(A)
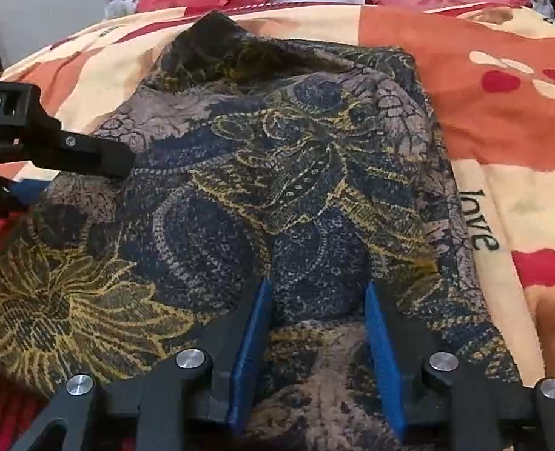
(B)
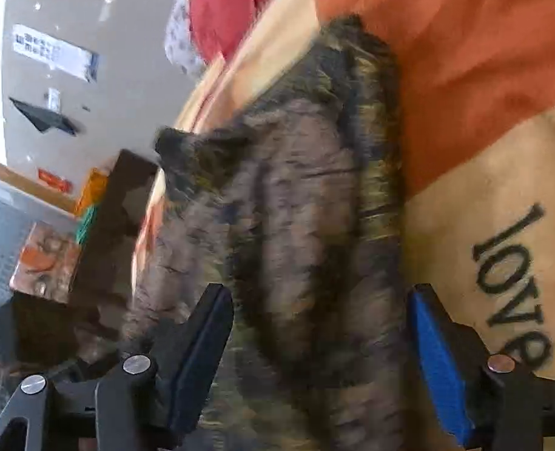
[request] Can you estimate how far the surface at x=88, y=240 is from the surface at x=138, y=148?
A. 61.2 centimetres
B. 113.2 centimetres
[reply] A. 61.2 centimetres
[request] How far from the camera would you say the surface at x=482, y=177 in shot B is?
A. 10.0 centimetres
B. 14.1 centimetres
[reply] B. 14.1 centimetres
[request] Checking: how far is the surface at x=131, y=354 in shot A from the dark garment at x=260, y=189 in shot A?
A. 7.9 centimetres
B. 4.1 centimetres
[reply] A. 7.9 centimetres
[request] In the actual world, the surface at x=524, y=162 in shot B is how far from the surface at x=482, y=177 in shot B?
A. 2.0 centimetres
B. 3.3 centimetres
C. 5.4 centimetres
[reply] A. 2.0 centimetres
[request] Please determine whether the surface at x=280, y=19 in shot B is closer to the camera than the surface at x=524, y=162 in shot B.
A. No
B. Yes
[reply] A. No
